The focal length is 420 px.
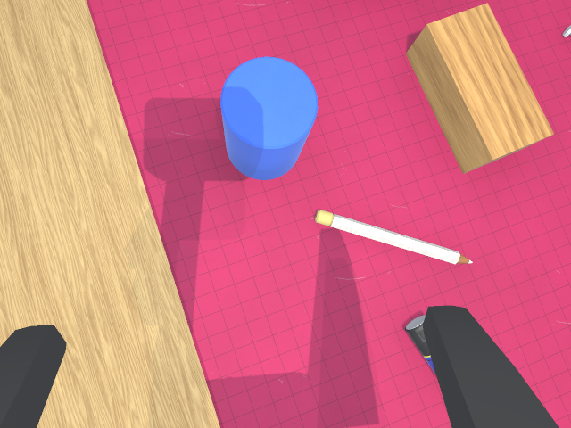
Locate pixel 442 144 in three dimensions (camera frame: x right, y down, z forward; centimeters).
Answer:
(9.3, -4.1, 24.8)

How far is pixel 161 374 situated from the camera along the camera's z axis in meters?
1.041

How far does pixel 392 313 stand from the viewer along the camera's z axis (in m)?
0.230

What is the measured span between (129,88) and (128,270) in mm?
919

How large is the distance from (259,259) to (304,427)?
3.54 inches

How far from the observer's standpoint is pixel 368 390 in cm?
22.3

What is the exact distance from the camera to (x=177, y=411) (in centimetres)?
103.1

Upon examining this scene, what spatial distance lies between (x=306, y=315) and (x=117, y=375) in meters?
0.972

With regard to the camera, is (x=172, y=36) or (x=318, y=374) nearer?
(x=318, y=374)

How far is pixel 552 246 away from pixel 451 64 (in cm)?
12.2

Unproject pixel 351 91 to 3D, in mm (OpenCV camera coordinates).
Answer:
(39, -72, 248)

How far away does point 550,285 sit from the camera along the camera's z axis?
241 mm

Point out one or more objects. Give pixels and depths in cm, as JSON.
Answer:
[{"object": "cylinder", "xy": [267, 116], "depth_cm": 17.9}, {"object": "pencil", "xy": [390, 237], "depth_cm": 22.9}, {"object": "block", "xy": [476, 88], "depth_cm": 22.2}]

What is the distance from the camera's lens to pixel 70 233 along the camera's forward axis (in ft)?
3.513

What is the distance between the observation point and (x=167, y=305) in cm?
106.7

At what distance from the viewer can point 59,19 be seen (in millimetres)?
1155
